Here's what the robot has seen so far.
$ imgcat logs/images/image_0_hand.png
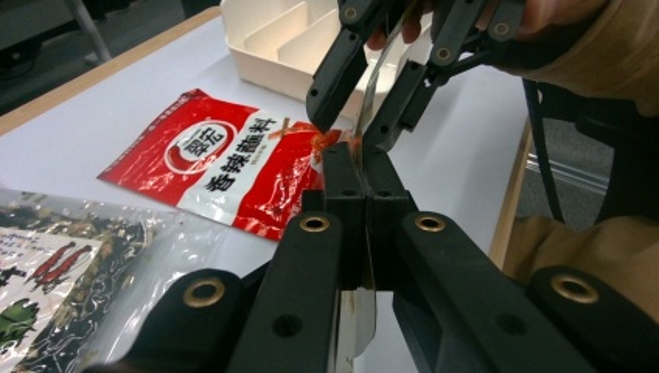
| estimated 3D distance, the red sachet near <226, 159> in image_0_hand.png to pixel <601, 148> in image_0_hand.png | 159.1 cm |
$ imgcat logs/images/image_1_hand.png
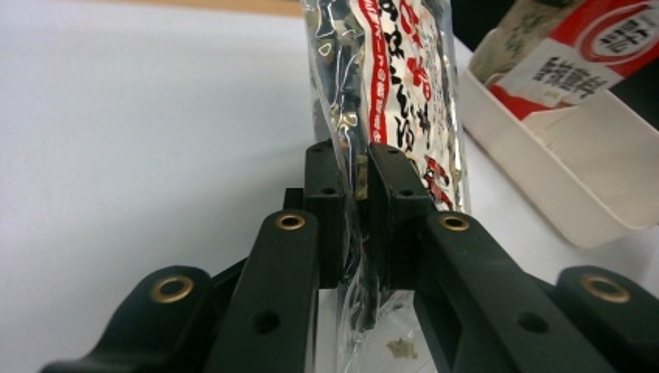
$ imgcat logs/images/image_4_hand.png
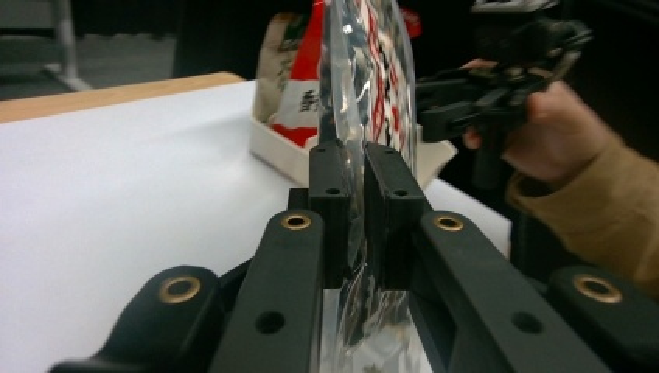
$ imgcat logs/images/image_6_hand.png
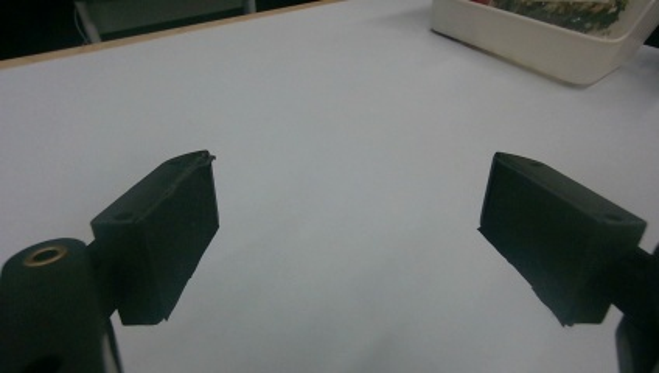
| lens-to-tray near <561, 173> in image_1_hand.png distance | 30.7 cm |
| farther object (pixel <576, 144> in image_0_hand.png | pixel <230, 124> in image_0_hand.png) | Pixel <576, 144> in image_0_hand.png |
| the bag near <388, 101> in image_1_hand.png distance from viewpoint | 12.3 cm |
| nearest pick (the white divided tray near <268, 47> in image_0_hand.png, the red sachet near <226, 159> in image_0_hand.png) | The red sachet |
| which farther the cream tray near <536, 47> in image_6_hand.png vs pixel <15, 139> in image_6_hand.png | The cream tray near <536, 47> in image_6_hand.png |
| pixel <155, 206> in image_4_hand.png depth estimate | 31.2 cm |
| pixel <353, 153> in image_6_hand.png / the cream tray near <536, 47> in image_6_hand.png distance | 26.5 cm |
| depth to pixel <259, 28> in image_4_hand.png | 132.0 cm |
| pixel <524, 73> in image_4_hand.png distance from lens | 28.2 cm |
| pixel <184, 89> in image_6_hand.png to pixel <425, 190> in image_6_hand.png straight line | 23.0 cm |
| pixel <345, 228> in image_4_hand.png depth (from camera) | 8.8 cm |
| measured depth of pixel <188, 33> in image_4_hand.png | 134.6 cm |
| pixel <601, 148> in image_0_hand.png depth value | 136.1 cm |
